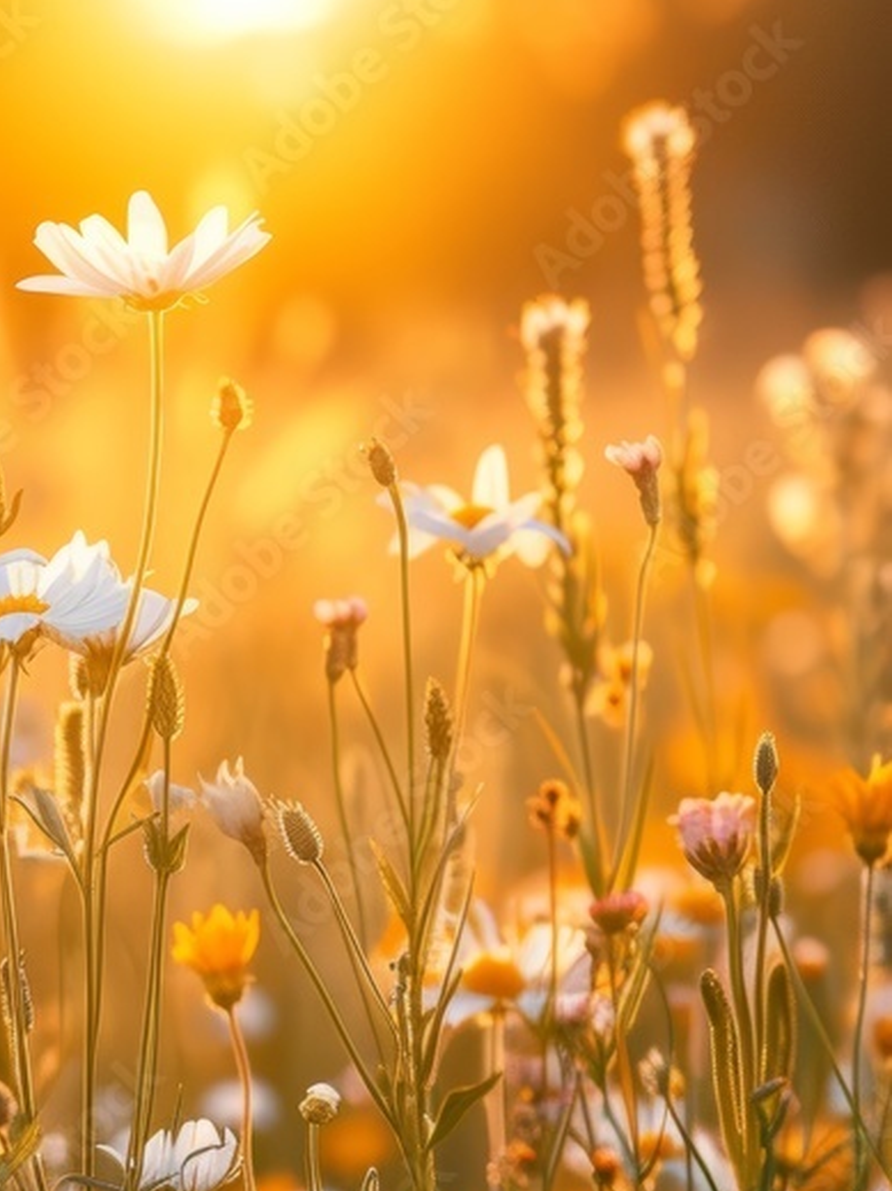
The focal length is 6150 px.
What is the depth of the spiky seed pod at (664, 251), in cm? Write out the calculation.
Edge pixels: (662, 103), (673, 366)
Real span ~ 6.1 cm
Span in pixels = sqrt((673 - 662)**2 + (366 - 103)**2) = 263 px
Distance from the camera = focal length * real span / span in pixels = 6150 * 6.1 / 263 = 142.6 cm
